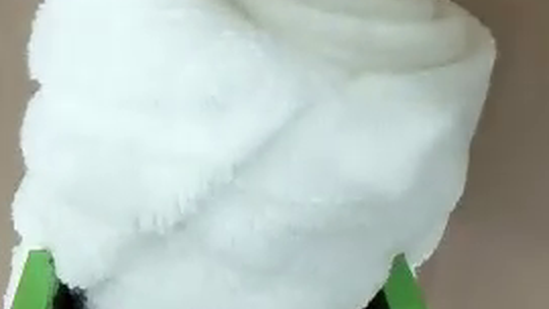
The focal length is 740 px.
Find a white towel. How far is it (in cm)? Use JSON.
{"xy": [253, 112], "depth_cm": 10.8}
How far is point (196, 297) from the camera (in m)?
0.119
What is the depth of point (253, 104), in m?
0.107
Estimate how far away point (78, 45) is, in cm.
11.6
